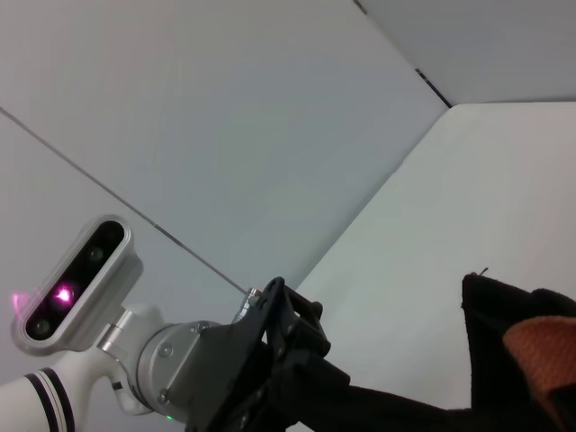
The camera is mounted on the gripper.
**Question:** Seen from the camera, which is farther off, the spot at (546, 153) or the spot at (362, 134)?
**Answer:** spot at (362, 134)

**Question:** How far is the spot at (17, 160) from me, looking through this camera (centimeters)? Leave out the unit.
**Answer:** 66.1

**Question:** Tell me the distance from the camera to the spot at (184, 75). Give it in centimeters. Leave out the unit.
**Answer:** 70.0

**Question:** Not the pixel distance, the real one: how far is the spot at (423, 226) from the spot at (17, 160) (centimeters)? Leave out the unit.
**Answer:** 49.1

**Question:** Judge whether the spot at (423, 226) lies more than 140 cm away from the camera.
**Answer:** no

**Question:** What distance is the spot at (130, 172) from the camera at (centimeters)? Leave out the unit.
**Answer:** 70.4

